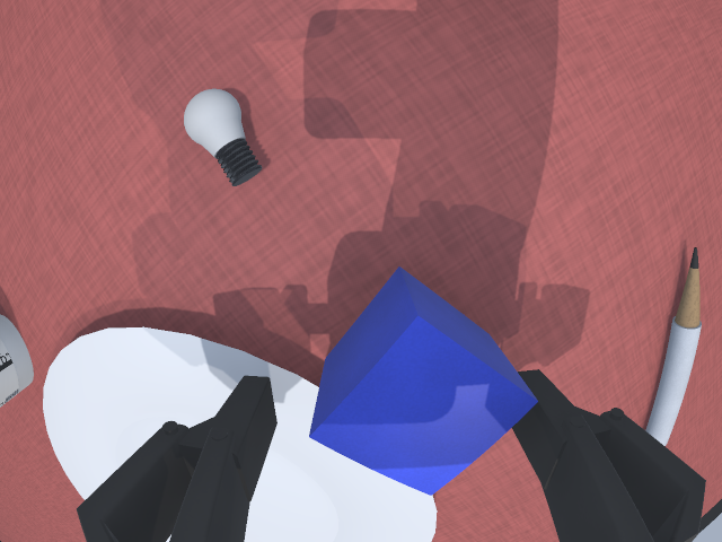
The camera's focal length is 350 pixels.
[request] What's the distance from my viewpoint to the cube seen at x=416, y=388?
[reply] 8.4 cm.
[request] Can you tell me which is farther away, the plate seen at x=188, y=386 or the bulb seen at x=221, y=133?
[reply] The plate.
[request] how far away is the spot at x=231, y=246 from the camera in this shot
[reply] 12.2 cm.
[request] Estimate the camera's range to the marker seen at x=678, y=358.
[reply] 12.0 cm.
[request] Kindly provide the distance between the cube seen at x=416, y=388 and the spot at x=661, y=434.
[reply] 17.7 cm.
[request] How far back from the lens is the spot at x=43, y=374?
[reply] 14.3 cm.
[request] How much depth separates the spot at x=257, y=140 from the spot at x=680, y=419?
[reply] 3.6 cm.
